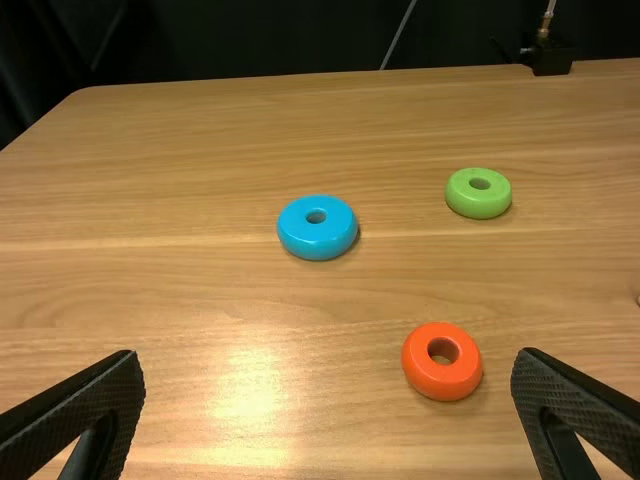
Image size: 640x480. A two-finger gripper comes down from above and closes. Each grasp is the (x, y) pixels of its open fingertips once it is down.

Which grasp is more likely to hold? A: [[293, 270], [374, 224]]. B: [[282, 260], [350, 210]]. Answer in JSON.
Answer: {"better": "B", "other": "slips"}

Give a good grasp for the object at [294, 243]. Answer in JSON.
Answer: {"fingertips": [[265, 238], [370, 228]]}

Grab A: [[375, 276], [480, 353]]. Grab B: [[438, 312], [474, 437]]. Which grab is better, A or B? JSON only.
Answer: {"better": "B", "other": "slips"}

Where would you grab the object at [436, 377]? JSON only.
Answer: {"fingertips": [[384, 348], [499, 390]]}

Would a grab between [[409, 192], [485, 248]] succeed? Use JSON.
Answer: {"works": false, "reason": "misses"}

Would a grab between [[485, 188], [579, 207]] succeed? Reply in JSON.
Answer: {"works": false, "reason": "finger_hits_object"}

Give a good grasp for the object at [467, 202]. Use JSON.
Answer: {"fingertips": [[433, 190], [523, 208]]}

